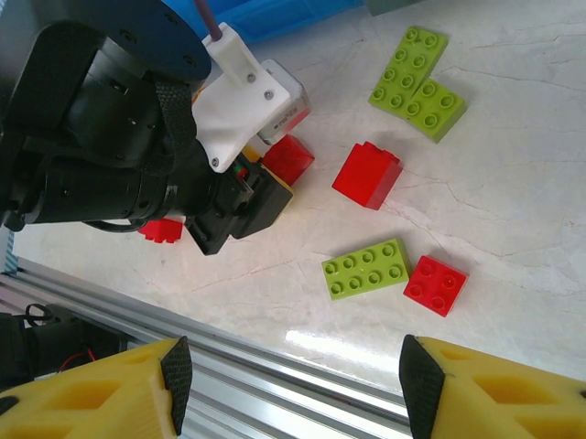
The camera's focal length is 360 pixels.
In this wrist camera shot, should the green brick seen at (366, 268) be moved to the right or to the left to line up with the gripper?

left

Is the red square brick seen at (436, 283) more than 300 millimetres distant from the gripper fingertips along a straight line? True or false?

false

